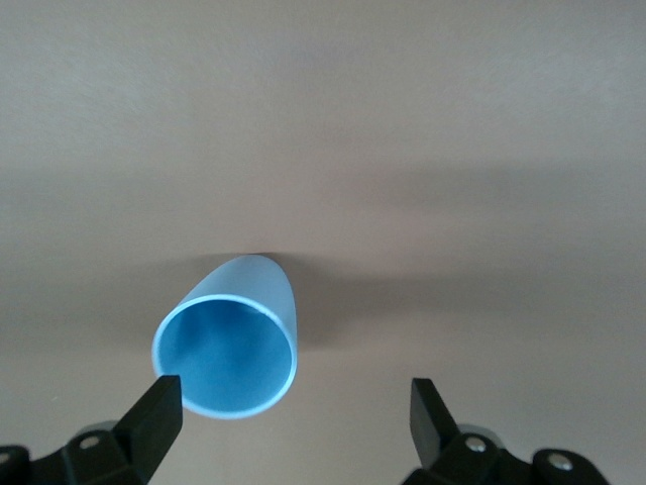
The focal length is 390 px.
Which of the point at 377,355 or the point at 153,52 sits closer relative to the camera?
the point at 153,52

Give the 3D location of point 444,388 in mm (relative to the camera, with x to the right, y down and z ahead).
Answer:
(105, 127, 342)

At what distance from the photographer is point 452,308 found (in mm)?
320

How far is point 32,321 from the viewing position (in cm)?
31.7

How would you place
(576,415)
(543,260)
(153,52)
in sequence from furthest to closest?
(576,415), (543,260), (153,52)

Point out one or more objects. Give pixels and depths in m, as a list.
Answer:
- cup (226, 349): 0.277 m

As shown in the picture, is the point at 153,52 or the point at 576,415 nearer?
the point at 153,52

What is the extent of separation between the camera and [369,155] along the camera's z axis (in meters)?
0.284

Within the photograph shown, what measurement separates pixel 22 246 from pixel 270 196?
19.6 cm

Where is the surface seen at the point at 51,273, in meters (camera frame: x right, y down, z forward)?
(-0.216, 0.023, 0.305)

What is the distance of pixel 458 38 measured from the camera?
0.861ft

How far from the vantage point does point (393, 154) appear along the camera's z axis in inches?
11.17

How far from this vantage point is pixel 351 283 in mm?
312

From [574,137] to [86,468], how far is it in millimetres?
333

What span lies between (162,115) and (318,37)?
0.396 ft

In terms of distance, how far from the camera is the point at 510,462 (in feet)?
0.339

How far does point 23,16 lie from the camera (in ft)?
0.832

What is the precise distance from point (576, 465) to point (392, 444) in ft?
0.976
